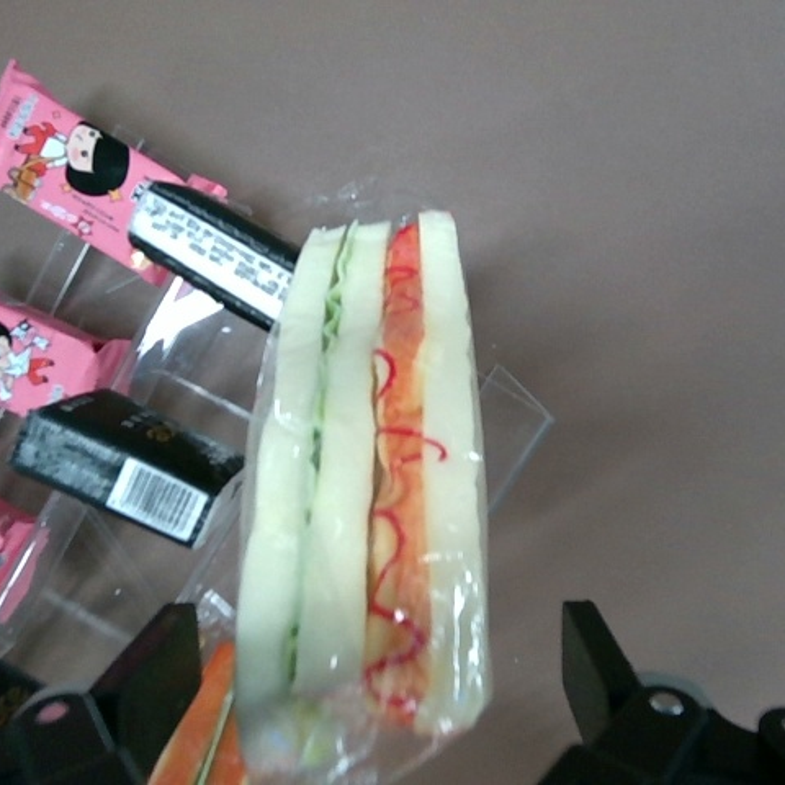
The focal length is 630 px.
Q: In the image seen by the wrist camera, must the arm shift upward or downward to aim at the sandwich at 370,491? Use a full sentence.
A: Pointing the TCP at the sandwich at 370,491 means moving it in the image up.
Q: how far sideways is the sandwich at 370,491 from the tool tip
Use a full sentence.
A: The side-to-side move that centers the gripper on the sandwich at 370,491 is 0.3 centimeters left.
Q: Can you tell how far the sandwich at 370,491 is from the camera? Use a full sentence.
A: The sandwich at 370,491 lies at roughly 14.1 centimeters from the camera.
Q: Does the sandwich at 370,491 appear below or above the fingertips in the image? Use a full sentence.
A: The sandwich at 370,491 appears above the fingertips in the image.
